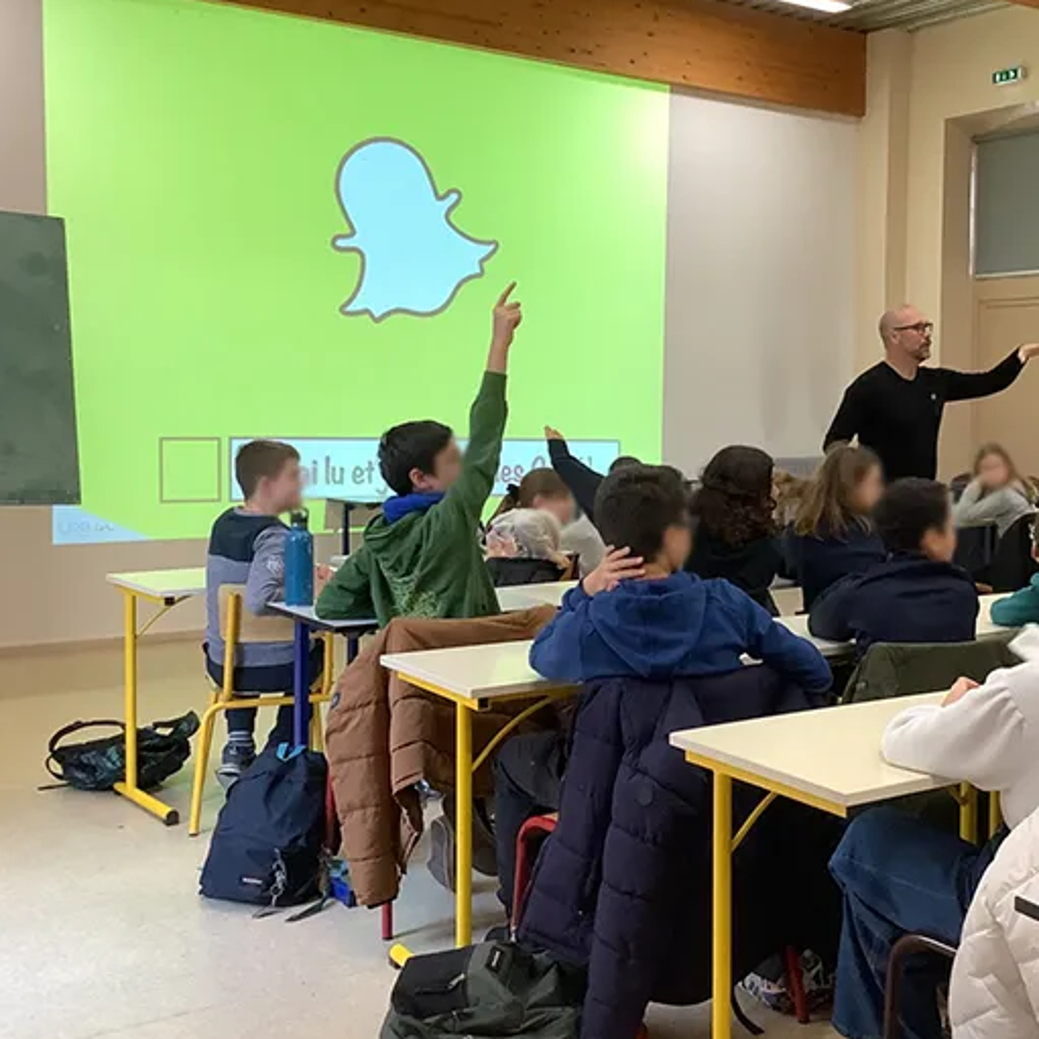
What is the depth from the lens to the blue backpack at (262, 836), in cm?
331.2
